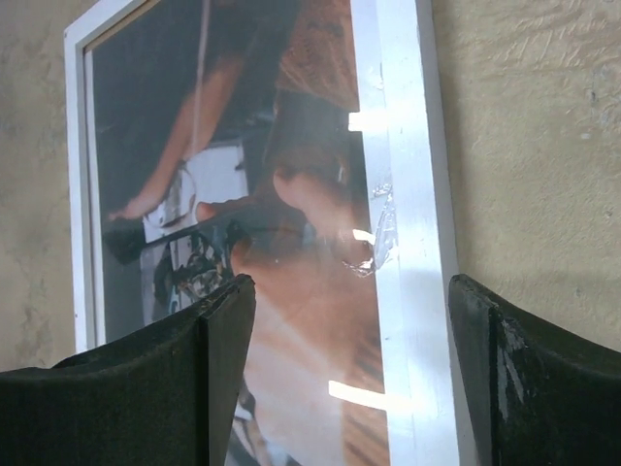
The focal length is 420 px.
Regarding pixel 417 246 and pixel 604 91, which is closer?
pixel 604 91

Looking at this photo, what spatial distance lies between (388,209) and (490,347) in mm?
106

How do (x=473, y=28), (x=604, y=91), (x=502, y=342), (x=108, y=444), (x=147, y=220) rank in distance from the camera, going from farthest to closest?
(x=147, y=220) → (x=473, y=28) → (x=604, y=91) → (x=502, y=342) → (x=108, y=444)

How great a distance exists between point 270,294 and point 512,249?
0.463 ft

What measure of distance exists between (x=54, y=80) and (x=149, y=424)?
490 millimetres

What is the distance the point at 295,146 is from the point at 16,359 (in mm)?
469

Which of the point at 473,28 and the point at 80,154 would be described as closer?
the point at 473,28

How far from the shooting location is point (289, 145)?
0.246m

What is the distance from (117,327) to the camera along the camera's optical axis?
35.6cm

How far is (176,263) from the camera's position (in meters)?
0.307

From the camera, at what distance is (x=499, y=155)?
17.4 centimetres

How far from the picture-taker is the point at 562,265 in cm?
15.7

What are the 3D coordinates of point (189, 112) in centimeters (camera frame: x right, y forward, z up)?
(-8.3, 30.4, 8.4)

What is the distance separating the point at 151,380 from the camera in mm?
78

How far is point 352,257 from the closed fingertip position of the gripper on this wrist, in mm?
68

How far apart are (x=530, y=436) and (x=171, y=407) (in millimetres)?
71

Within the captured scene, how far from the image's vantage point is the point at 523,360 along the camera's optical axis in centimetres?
8.1

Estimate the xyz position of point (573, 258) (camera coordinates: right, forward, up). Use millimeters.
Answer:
(103, 154, -10)

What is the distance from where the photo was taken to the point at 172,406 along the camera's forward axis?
0.284ft

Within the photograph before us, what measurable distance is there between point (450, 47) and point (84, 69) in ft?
1.105

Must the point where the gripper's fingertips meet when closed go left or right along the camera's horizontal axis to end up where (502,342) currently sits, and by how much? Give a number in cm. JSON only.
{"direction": "right", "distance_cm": 2.9}

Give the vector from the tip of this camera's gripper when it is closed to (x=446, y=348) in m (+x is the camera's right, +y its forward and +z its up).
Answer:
(0.043, 0.025, -0.031)

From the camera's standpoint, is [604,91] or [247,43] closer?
[604,91]

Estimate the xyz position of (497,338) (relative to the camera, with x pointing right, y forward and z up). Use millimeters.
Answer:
(45, 96, -25)

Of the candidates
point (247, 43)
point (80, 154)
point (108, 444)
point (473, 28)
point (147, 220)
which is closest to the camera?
point (108, 444)

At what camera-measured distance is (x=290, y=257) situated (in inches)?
9.65

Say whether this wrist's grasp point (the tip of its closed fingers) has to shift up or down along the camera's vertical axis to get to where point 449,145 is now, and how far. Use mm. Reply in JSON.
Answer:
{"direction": "up", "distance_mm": 58}
